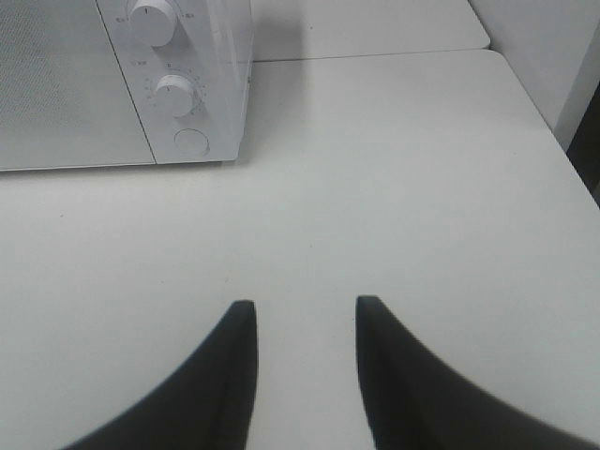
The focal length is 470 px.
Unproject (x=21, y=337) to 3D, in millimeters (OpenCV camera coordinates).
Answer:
(-237, 109, 402)

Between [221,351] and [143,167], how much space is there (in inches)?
19.39

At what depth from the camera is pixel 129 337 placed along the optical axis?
39.7 cm

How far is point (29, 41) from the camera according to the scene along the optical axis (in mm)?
419

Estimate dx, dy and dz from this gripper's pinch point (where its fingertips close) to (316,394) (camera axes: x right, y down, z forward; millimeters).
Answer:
(12, 109, 237)

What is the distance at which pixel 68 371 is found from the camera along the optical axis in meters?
0.378

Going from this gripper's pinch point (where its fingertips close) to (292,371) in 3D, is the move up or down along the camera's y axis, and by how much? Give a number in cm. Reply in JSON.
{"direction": "down", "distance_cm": 9.7}

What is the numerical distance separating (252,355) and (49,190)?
502mm

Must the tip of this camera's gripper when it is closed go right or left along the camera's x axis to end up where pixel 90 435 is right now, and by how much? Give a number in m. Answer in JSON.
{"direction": "left", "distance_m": 0.153}

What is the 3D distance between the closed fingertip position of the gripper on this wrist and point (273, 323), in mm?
288

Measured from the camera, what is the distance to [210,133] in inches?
19.47

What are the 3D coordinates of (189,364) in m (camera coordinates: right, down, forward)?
(-0.020, 0.028, 0.085)

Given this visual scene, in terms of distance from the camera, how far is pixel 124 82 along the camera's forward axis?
1.473ft

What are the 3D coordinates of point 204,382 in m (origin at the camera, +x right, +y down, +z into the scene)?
(-0.016, 0.029, 0.079)

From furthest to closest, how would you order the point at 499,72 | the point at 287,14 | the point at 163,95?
the point at 287,14
the point at 499,72
the point at 163,95

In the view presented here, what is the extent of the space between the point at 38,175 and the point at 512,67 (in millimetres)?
632

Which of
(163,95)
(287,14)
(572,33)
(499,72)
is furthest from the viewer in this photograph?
(287,14)

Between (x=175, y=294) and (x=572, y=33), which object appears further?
(x=572, y=33)

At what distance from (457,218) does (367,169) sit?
0.115 meters

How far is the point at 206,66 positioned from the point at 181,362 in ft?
0.864

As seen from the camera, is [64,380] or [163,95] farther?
[163,95]

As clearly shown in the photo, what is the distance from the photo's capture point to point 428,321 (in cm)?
39.7

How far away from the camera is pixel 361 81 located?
2.160 feet

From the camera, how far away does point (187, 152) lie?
511 mm

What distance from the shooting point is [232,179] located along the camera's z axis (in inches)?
20.75

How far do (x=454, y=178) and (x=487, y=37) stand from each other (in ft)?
1.104

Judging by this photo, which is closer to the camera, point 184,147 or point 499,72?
point 184,147
